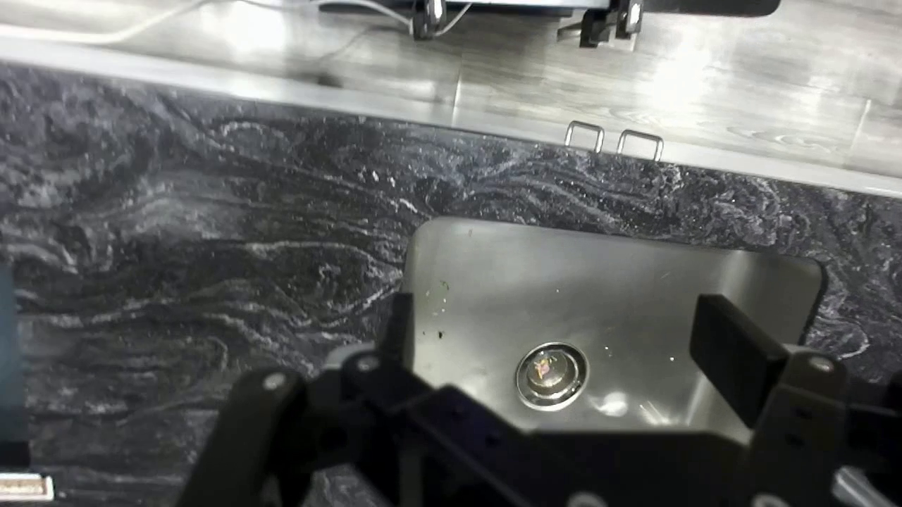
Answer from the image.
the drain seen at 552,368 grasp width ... 116 millimeters
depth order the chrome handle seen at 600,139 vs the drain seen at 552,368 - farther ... the drain
